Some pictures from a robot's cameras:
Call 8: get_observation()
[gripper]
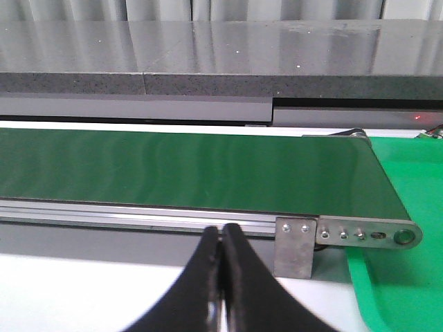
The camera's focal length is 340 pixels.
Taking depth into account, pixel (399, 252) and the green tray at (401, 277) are 0.033 meters apart.
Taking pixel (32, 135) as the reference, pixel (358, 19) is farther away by 0.634 meters.
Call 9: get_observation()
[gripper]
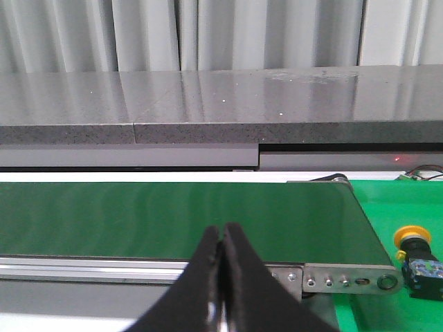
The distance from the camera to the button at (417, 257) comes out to 0.350 meters.
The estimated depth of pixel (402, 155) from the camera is 0.601 meters.
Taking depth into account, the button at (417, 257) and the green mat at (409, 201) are 0.165 meters apart.
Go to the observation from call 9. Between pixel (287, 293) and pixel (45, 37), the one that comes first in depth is pixel (287, 293).
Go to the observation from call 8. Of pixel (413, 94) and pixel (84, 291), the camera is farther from pixel (413, 94).
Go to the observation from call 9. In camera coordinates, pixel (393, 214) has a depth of 0.475 meters.
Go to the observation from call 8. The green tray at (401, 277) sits 0.308 meters from the camera.
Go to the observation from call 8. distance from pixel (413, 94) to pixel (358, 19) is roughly 0.638 meters
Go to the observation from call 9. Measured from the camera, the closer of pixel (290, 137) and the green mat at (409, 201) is the green mat at (409, 201).
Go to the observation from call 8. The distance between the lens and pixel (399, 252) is 0.335 meters.
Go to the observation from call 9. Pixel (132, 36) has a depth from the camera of 1.163 meters.
